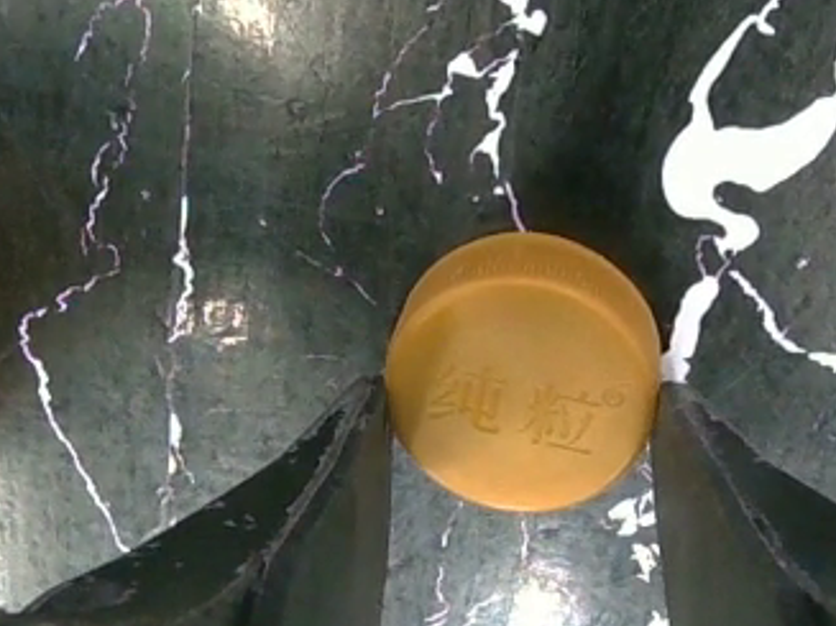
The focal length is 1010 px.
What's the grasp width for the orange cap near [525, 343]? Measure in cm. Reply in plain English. Maybe 4 cm.
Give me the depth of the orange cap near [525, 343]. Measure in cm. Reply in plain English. Its depth is about 13 cm.
